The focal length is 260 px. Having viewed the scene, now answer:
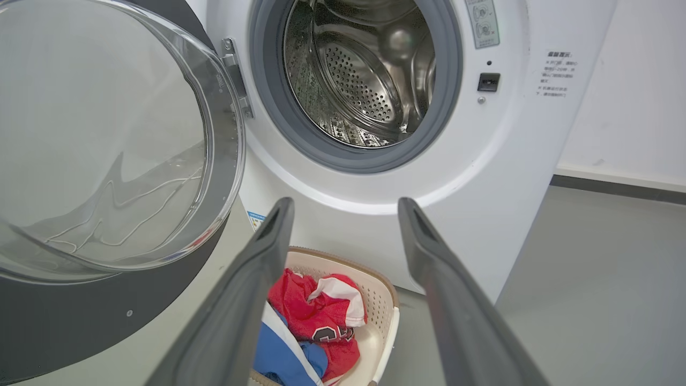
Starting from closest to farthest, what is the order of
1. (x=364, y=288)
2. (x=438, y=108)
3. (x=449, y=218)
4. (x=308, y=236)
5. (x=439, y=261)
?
(x=439, y=261) → (x=438, y=108) → (x=449, y=218) → (x=364, y=288) → (x=308, y=236)

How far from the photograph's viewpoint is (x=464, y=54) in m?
0.315

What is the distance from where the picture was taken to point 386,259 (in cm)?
56.1

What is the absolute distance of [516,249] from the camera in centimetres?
41.4

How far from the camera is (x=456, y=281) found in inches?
2.85

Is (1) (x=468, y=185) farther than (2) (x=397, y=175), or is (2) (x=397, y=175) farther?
(2) (x=397, y=175)

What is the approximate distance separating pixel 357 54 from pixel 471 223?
1.801 ft

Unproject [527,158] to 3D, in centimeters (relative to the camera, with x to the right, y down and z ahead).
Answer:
(23.9, -3.9, 33.2)

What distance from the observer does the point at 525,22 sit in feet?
0.874

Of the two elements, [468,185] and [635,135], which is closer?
[468,185]

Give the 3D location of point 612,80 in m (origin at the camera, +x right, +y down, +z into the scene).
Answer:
(0.735, -0.293, 0.674)

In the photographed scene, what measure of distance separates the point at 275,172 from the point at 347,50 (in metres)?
0.423

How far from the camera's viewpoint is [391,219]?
0.487m

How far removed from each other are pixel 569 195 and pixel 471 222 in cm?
68.4

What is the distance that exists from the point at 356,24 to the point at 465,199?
0.551 meters

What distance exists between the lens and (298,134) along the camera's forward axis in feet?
1.647

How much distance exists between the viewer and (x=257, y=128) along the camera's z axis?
530 millimetres

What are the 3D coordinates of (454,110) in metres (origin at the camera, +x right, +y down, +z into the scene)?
(0.155, -0.107, 0.357)

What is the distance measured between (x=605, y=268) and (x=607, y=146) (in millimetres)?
379

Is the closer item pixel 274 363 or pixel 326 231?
pixel 274 363

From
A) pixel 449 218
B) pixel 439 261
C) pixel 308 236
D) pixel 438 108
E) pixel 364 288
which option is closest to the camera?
pixel 439 261

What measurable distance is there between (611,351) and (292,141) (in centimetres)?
73.5

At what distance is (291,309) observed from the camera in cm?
49.7
